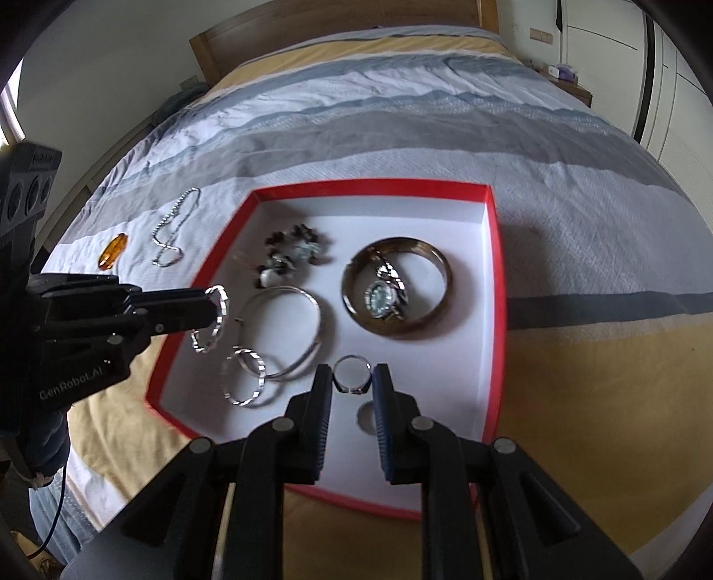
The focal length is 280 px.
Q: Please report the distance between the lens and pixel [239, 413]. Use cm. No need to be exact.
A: Estimated at 16 cm.
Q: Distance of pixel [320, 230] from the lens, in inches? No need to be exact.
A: The camera is 9 in from pixel [320, 230].
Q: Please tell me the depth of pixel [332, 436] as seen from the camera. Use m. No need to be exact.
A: Around 0.14 m.
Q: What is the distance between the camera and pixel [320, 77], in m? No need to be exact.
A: 0.61 m, roughly.
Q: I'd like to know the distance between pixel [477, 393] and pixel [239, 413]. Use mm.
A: They're about 148 mm apart.
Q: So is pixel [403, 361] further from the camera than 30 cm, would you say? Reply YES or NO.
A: NO
